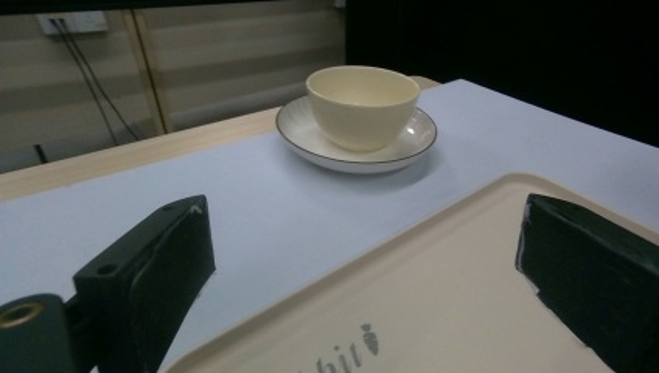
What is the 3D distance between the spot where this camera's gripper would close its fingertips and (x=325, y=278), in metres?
0.127

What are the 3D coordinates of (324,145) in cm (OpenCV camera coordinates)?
(-0.6, -4.7, 38.6)

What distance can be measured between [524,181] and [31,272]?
0.428 meters

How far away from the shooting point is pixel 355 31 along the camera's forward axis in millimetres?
1299

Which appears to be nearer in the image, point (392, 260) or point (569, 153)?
point (392, 260)

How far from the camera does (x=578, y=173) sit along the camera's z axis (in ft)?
1.215

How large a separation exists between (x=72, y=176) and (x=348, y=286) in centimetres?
33.6

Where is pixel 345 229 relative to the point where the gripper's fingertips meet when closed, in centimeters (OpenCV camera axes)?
(0.4, 2.9, 17.4)

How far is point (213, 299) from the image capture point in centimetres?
22.8

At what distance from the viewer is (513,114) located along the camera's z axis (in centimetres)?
48.6

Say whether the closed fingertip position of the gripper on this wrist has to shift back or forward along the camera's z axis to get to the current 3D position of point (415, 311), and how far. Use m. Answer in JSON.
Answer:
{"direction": "forward", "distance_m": 0.109}

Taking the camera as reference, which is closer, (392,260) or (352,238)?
(392,260)

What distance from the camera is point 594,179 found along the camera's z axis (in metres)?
0.362

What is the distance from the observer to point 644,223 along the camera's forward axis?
1.011ft

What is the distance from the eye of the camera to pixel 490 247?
27.2 cm

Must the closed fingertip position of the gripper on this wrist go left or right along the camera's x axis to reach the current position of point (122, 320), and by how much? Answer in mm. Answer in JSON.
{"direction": "left", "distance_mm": 46}

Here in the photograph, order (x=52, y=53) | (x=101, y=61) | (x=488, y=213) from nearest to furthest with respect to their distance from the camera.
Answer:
(x=488, y=213)
(x=52, y=53)
(x=101, y=61)

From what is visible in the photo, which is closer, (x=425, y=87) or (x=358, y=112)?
(x=358, y=112)

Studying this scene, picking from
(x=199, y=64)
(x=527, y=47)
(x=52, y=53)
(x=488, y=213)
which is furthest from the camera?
(x=199, y=64)

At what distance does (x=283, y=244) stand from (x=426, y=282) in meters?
0.112

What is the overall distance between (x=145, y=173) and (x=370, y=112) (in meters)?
0.232

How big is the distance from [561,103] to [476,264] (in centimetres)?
73.0

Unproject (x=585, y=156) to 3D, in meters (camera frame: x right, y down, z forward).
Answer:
(0.306, -0.037, 0.400)

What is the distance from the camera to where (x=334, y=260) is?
25.9 centimetres

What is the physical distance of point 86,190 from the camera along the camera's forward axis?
31.3cm

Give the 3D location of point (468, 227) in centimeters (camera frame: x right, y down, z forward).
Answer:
(11.9, 3.5, 28.9)

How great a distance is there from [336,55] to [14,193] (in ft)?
5.225
